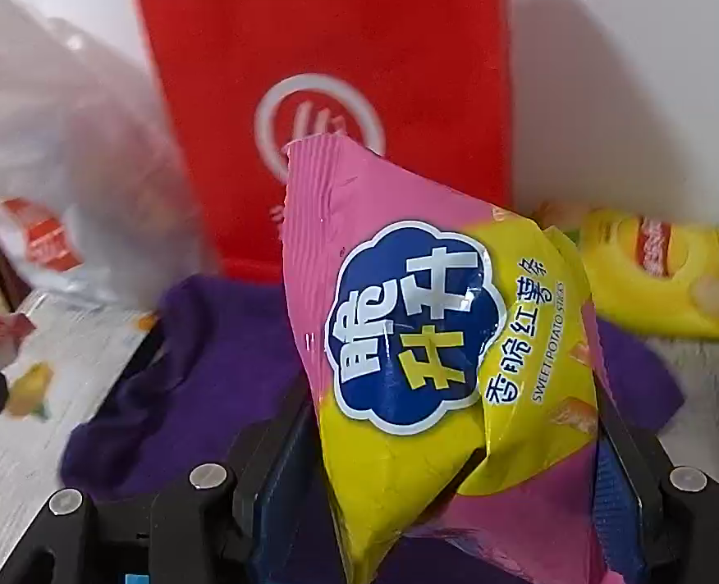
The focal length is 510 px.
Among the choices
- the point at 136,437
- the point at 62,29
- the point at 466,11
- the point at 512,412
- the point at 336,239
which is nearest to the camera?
the point at 512,412

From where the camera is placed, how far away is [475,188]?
10.90 inches

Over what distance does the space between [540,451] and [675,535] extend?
0.093 feet

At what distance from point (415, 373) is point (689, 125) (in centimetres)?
37.3

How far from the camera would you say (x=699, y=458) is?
24.5 centimetres

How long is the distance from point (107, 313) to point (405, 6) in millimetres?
387

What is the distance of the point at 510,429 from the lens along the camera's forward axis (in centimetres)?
7.8

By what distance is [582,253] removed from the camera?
33.4 cm

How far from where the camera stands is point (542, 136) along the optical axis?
37.0cm

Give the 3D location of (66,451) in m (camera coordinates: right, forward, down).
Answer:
(-0.203, 0.291, 0.110)

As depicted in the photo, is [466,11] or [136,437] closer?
[466,11]

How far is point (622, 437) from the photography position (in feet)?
0.266

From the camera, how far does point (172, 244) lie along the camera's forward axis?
405mm

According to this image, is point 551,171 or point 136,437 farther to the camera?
point 551,171

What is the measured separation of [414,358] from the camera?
0.084 metres

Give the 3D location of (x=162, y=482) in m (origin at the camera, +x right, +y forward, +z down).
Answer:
(-0.136, 0.306, 0.128)

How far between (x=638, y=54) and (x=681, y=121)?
0.068m

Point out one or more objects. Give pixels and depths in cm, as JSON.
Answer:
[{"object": "pink-and-yellow chip bag", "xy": [447, 374], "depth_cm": 8.3}]
